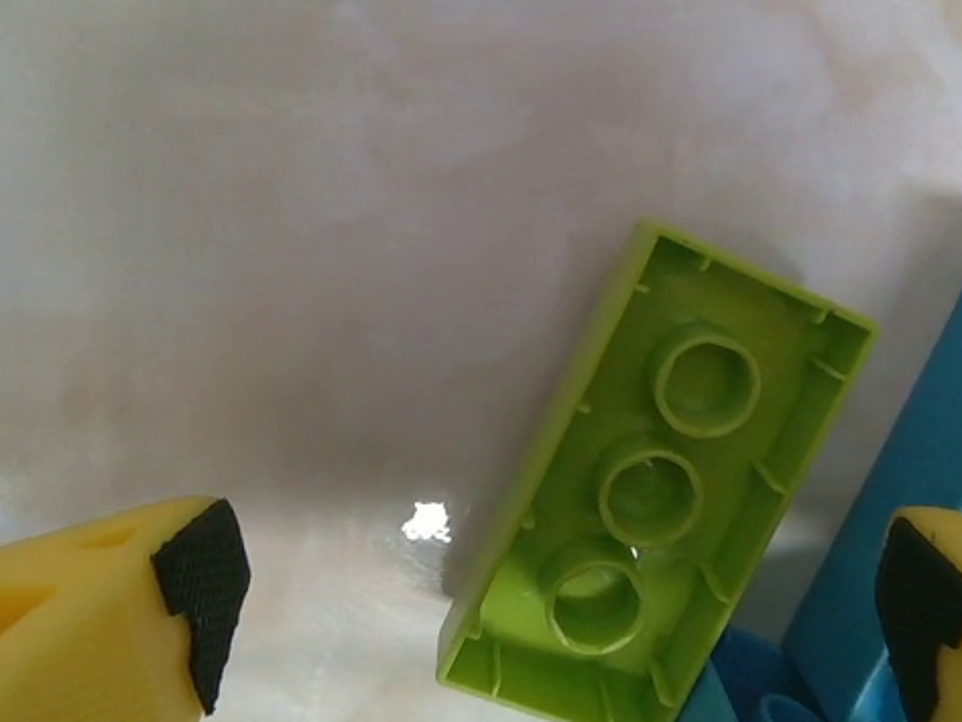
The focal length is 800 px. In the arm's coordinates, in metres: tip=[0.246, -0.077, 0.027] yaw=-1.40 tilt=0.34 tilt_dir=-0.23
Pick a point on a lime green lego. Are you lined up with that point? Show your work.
Lime green lego: pixel (657, 499)
Spot straight below the gripper: (547, 500)
Offset right in the image: about 0.014 m
Offset up in the image: about 0.001 m
Image right, in the arm's axes = (cos(yaw), sin(yaw)) = (cos(-1.40), sin(-1.40)) = (0.170, -0.985)
Image up, in the arm's axes = (-sin(yaw), cos(yaw)) = (0.985, 0.170)
Move = offset right * image right + offset up * image up = 0.014 * (0.170, -0.985) + 0.001 * (0.985, 0.170) = (0.003, -0.014) m
New position = tip + move = (0.246, -0.077) + (0.003, -0.014) = (0.249, -0.091) m
Distance to move = sqrt(0.003^2 + (-0.014)^2) = 0.014 m
Lined up (within 0.02 m)? 0.014 < 0.02, so yes
